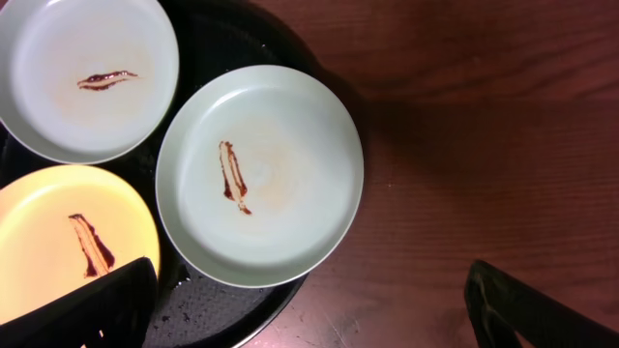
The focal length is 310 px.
Relative to the camera, the back plate at (x=83, y=78) sits at a depth of 12 inches.
Seen from the camera, of point (x=260, y=278) and point (x=115, y=170) the further one is point (x=115, y=170).
The segment joining the back plate at (x=83, y=78) and point (x=348, y=101) has a length of 10 inches.
Point (x=207, y=150) has a depth from the camera of 11 inches.
The range from the camera to point (x=275, y=159) is 11 inches.
The photo places point (x=169, y=233) at a depth of 11 inches.
Relative to the camera, point (x=348, y=101) sits at a depth of 12 inches.
